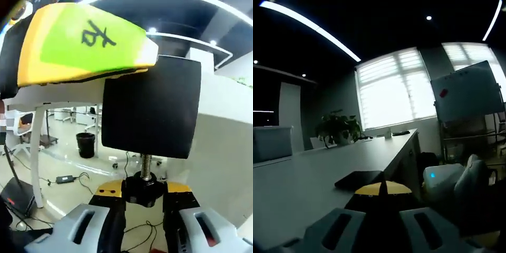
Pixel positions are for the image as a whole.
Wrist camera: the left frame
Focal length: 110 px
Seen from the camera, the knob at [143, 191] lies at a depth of 0.082m.
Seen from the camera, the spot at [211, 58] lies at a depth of 2.083m.
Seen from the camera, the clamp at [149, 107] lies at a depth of 0.052m.
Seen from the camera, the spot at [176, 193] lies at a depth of 0.070m.
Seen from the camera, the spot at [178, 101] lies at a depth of 0.048m.
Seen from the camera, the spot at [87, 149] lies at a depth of 1.370m.
